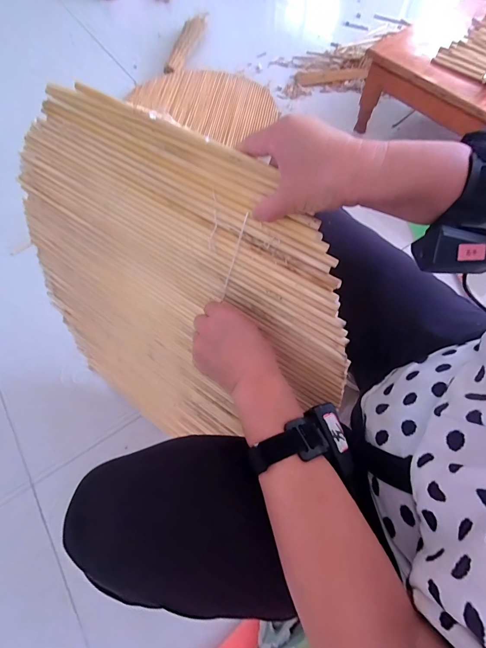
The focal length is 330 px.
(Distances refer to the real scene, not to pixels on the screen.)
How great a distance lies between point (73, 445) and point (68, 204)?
51.7 centimetres

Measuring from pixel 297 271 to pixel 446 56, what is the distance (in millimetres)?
1023

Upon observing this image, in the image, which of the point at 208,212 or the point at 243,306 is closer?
the point at 208,212

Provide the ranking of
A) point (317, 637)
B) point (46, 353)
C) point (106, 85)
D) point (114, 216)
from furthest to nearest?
point (106, 85)
point (46, 353)
point (114, 216)
point (317, 637)

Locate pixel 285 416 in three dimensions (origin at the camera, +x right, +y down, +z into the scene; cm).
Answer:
(3.9, 8.4, 29.7)

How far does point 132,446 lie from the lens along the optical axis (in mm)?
715

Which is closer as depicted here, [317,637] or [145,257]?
[317,637]

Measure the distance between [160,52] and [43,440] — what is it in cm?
160.2

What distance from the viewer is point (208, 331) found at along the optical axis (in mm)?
337

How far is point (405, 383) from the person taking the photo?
1.212ft

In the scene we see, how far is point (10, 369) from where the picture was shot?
2.462ft

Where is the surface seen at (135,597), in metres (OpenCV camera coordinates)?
(-0.095, 0.241, 0.287)

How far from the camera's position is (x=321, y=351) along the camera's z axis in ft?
1.19

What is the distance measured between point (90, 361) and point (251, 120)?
3.273 ft

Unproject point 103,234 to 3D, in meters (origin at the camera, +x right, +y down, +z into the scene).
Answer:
(-0.203, -0.131, 0.474)

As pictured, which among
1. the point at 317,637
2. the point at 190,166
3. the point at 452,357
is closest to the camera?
the point at 317,637

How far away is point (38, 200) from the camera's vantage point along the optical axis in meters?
0.53

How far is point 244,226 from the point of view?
0.33 meters

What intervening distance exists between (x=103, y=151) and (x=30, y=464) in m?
0.66

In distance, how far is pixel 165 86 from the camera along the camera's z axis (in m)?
1.19

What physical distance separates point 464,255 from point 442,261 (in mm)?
18

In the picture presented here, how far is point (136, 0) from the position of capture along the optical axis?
156.5 centimetres

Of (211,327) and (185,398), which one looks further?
(185,398)
